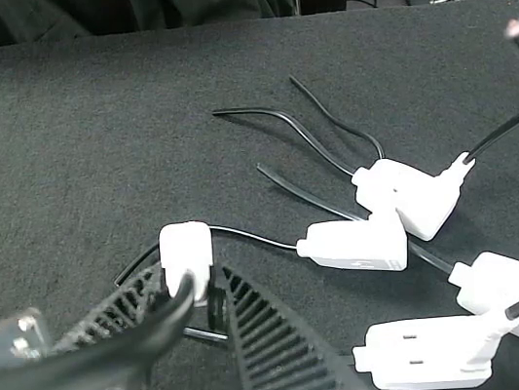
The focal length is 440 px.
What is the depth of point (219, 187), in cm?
30.2
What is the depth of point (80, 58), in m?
0.416
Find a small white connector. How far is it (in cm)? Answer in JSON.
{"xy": [426, 198], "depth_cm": 23.2}
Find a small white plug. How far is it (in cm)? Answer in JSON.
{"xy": [374, 244], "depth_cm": 23.6}
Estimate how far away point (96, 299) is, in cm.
28.1
